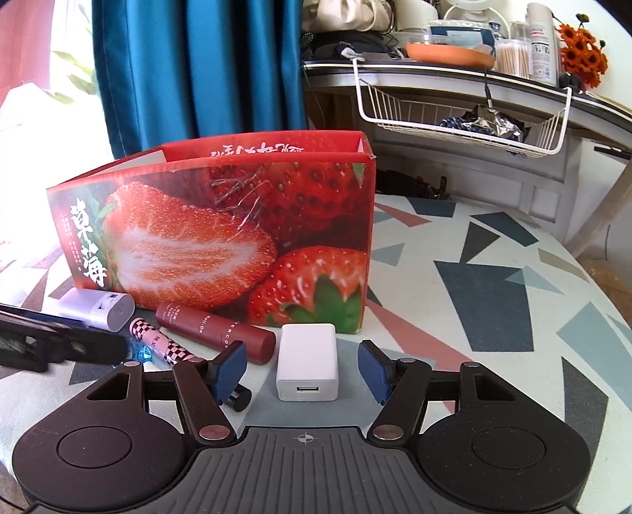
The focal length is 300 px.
Q: Which has the lower depth value, the table at (x=494, y=285) or the blue curtain at (x=198, y=71)?
A: table
Q: Camera-to-maroon tube at (x=215, y=326) range? Measure in cm. Digits only.
A: 19.6
Q: I want to know how far the pink checkered tube at (x=162, y=344) is from the camera. Measure in cm. Digits only.
A: 18.8
Q: Work out how far the red strawberry-print box at (x=221, y=233) is from the camera's viewpoint. Measure in cm. Digits only.
A: 18.9
Q: Give your best guess for how wide the white USB charger at (x=307, y=362) is. Measure in cm. Digits only.
A: 3.5
Q: Which one is more in the foreground, the white USB charger at (x=307, y=362) or the lilac power bank at (x=99, y=308)?
A: white USB charger
